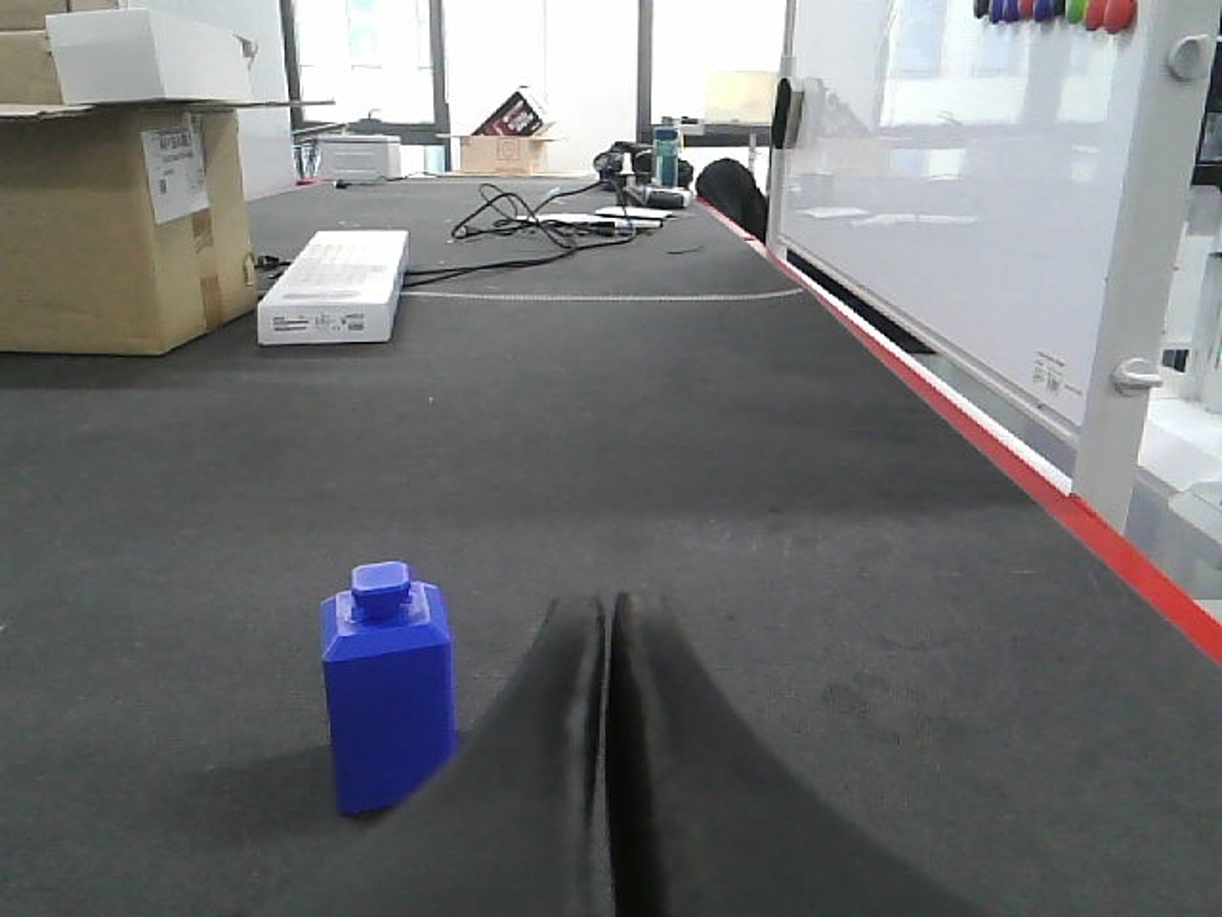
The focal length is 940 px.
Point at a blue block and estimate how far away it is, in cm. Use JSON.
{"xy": [388, 650], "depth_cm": 34.2}
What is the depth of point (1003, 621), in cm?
49.3
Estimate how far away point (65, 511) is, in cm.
61.7
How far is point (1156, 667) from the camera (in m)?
0.454
